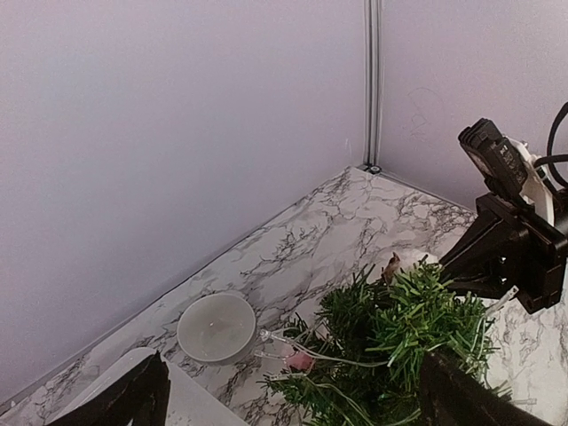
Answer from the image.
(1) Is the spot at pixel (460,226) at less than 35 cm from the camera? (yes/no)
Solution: no
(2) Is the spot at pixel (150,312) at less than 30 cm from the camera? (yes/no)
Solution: no
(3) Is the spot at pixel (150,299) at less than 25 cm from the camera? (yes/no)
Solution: no
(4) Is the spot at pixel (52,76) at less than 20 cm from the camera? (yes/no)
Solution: no
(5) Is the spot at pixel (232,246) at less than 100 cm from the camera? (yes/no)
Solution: yes
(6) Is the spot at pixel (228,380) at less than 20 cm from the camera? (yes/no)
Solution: no
